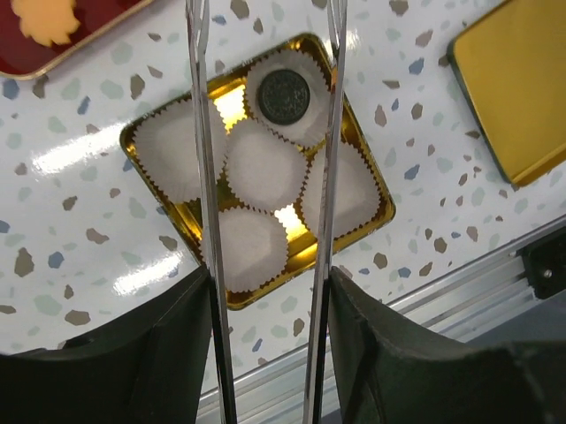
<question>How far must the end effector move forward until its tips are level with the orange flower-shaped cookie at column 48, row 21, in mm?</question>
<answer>198</answer>
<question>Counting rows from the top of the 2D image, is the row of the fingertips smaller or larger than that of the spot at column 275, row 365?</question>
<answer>smaller</answer>
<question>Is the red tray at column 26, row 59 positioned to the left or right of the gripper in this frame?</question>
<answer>left</answer>
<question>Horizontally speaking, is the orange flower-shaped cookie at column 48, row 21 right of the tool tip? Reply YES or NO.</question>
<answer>NO</answer>
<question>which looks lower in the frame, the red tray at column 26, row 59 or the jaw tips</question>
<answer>the jaw tips</answer>
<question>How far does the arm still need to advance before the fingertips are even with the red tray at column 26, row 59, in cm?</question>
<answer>18.8</answer>
